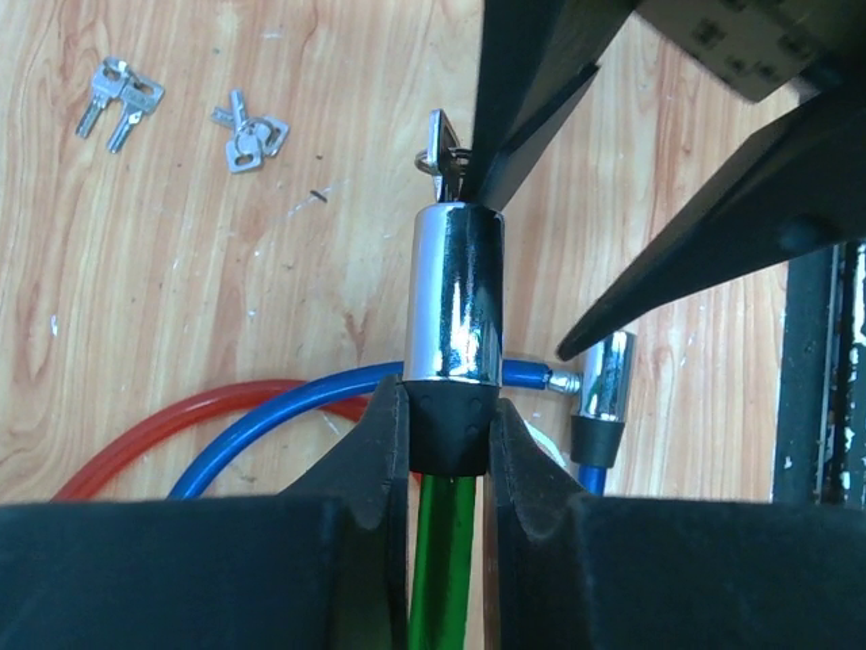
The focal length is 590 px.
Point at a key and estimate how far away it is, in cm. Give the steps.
Pixel: (110, 80)
Edge pixels: (78, 135), (120, 60)
Size in pixels = √((120 − 78)² + (135 − 60)²) = 86 px
Actual size ≈ 4.3 cm
Depth = focal length × actual size ÷ size in pixels = 590 × 4.3 ÷ 86 = 29.5 cm
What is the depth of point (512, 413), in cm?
12.5
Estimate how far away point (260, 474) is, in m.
0.274
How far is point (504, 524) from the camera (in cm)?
6.7
